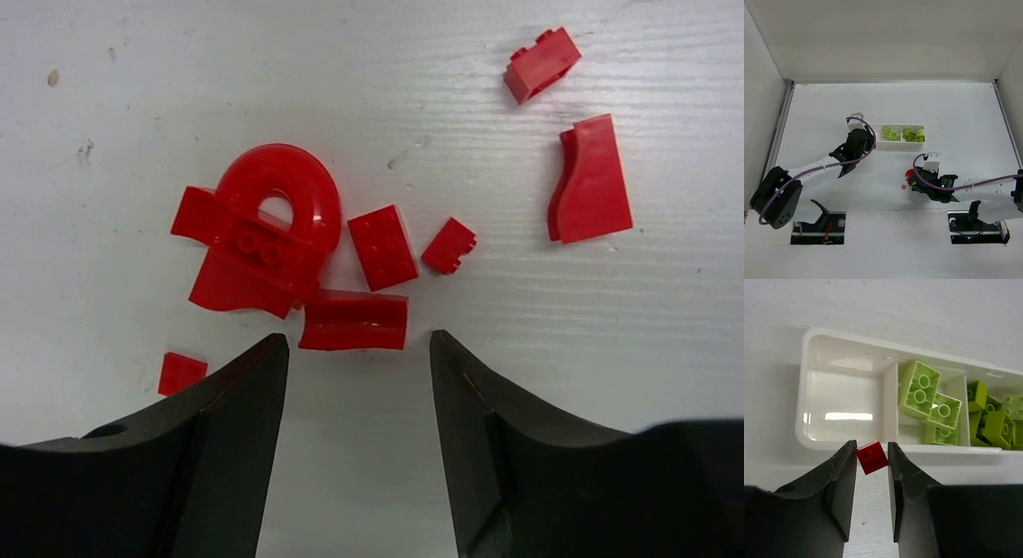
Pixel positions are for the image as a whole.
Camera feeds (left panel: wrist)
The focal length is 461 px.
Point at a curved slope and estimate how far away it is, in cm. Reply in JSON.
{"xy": [591, 182], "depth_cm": 12.5}
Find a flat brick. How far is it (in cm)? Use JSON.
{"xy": [383, 248], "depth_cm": 14.2}
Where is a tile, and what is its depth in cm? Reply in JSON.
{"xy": [182, 372], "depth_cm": 16.7}
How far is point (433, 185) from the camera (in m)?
0.15
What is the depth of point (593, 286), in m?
0.14
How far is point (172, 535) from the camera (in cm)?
6.6
